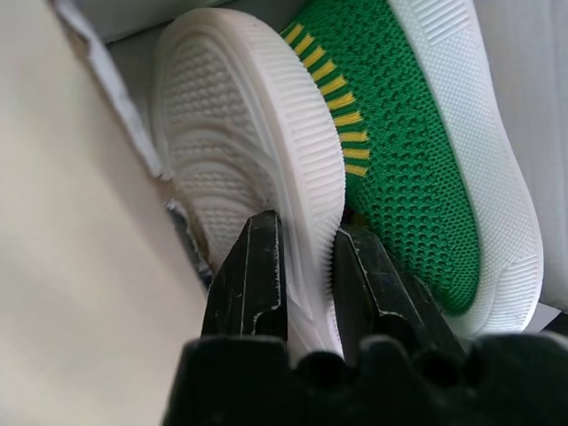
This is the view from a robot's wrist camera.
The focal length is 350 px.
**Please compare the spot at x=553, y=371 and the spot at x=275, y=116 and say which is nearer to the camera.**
The spot at x=553, y=371.

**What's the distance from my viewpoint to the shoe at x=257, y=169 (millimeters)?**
87 millimetres.

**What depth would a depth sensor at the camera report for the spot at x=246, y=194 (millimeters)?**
96 millimetres.

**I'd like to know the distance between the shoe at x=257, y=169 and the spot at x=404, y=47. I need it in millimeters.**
44 millimetres.

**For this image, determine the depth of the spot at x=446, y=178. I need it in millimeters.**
91 millimetres.

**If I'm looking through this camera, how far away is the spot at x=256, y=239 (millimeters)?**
78 millimetres.

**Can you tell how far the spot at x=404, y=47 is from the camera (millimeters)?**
81 millimetres.

